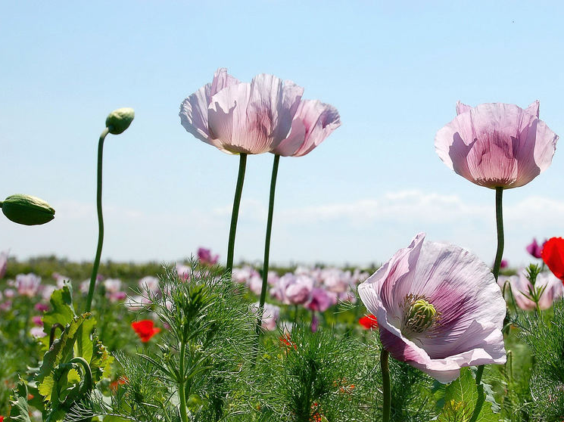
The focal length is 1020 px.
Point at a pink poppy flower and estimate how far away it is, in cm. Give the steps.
Location: (437, 308)
Edge pixels: (384, 265), (503, 361)
Apparent size = sqrt((503 - 384)^2 + (361 - 265)^2) = 153 px
Physical size ≈ 9.4 cm
Depth = focal length * physical size / apparent size = 1020 * 9.4 / 153 = 62.7 cm
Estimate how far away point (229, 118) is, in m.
0.759
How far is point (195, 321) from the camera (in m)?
0.628
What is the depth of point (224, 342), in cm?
65.7
